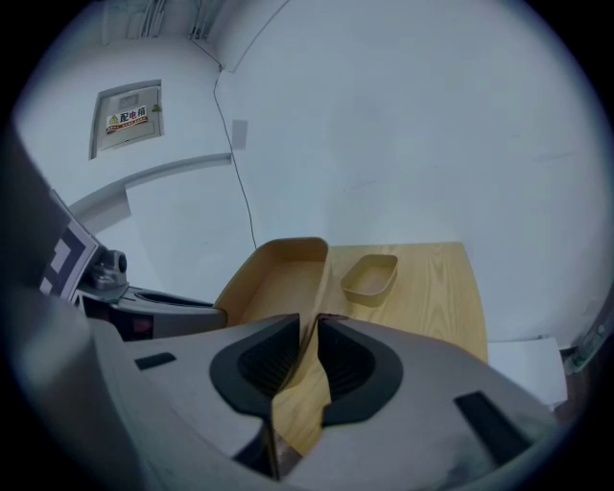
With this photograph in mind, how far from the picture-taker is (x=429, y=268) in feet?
1.014

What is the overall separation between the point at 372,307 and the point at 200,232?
2.919 feet

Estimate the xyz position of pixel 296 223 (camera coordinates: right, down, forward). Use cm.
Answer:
(-6.0, -11.3, 79.9)

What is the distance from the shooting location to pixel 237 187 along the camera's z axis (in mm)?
859

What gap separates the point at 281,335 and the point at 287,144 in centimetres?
75.6

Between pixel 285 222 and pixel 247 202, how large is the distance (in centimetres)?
31.1

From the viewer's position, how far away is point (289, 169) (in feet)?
2.194

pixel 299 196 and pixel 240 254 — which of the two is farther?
pixel 240 254

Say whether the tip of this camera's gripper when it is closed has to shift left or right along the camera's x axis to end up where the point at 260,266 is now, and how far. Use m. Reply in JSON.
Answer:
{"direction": "left", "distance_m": 0.056}

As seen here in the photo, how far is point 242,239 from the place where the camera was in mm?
892

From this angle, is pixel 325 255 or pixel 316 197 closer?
pixel 325 255

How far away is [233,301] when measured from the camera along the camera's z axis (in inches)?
6.01

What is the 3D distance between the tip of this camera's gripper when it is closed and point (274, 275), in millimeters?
93

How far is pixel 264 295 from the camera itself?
0.171 m

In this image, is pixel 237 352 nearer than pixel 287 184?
Yes

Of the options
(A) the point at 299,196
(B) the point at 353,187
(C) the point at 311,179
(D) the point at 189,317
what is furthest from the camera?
(A) the point at 299,196

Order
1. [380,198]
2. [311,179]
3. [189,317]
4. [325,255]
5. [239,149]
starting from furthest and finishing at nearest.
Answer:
1. [239,149]
2. [311,179]
3. [380,198]
4. [325,255]
5. [189,317]

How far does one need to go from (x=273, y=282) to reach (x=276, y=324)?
102 mm

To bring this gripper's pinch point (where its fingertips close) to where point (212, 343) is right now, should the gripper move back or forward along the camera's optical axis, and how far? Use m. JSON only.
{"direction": "back", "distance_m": 0.052}

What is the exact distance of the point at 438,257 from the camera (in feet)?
1.063

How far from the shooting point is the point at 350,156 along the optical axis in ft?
1.520

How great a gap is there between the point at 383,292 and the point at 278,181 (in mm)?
728

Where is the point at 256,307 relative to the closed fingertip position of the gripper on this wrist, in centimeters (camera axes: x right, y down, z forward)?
(-5.4, 2.3, 5.4)

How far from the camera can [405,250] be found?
0.426 meters

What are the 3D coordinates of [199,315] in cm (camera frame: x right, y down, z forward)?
(-9.2, 6.0, 9.8)

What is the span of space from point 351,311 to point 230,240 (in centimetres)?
81.0

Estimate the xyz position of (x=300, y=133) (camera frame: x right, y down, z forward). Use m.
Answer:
(-0.030, -0.480, 0.538)
